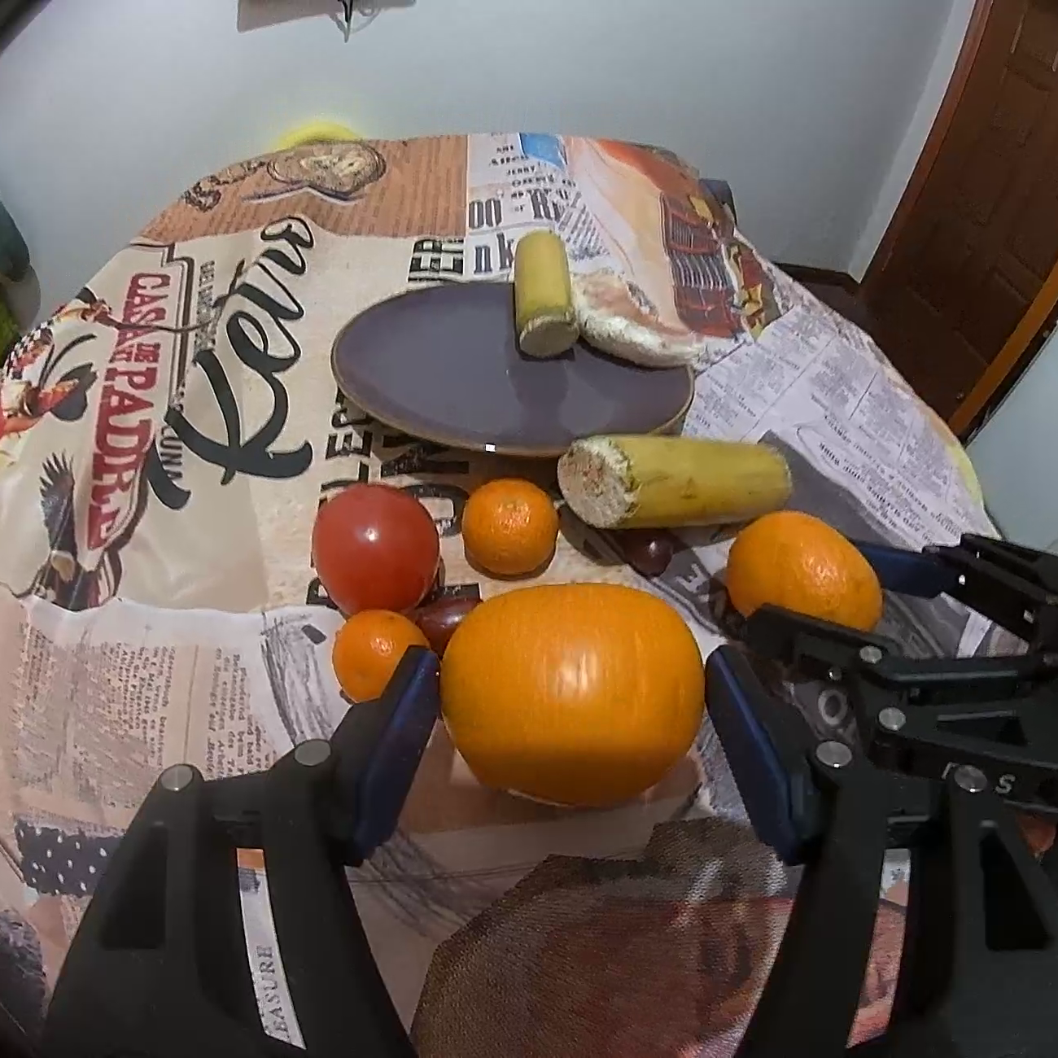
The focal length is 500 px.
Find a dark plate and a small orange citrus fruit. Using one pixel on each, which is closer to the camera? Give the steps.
Dark plate: at (432, 361), depth ≈ 25.3 cm
Small orange citrus fruit: at (509, 519), depth ≈ 18.2 cm
Comparison: 18.2 < 25.3
Answer: small orange citrus fruit
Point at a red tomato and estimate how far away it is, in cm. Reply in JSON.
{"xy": [373, 538], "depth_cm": 15.5}
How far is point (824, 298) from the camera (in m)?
1.762
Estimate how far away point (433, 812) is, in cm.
13.4
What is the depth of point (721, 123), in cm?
111.9
